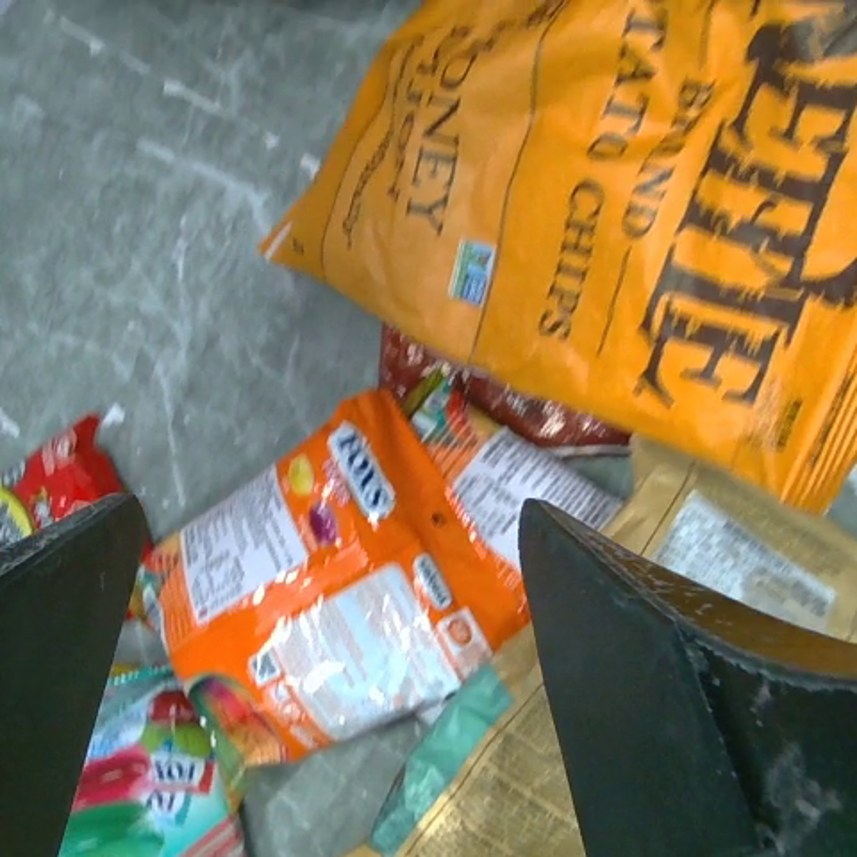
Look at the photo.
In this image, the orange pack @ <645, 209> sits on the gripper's right.
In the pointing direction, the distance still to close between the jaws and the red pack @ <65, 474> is 133 mm.
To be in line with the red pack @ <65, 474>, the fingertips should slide 153 mm to the left.
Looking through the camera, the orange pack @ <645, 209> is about 224 mm away.
